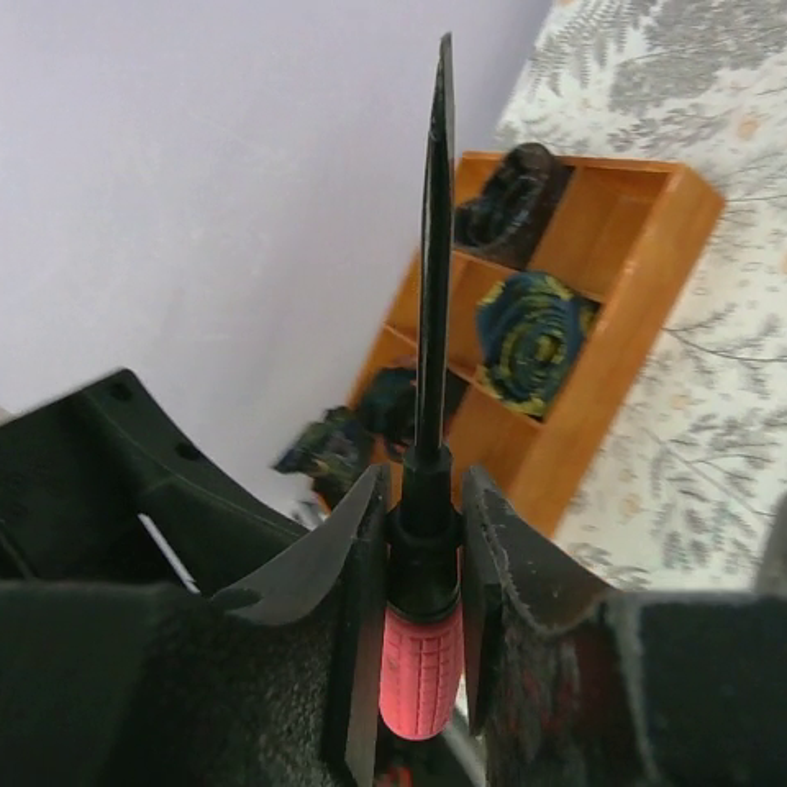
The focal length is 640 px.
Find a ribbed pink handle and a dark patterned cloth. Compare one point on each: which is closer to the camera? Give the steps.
Ribbed pink handle: pixel (420, 671), depth ≈ 14.2 cm
Dark patterned cloth: pixel (533, 323), depth ≈ 43.5 cm
Compare the depths: 14.2 < 43.5
Answer: ribbed pink handle
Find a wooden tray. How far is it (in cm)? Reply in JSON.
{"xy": [650, 236], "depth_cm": 36.8}
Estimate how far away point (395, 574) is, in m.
0.125
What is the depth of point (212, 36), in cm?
55.0
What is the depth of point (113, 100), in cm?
53.2
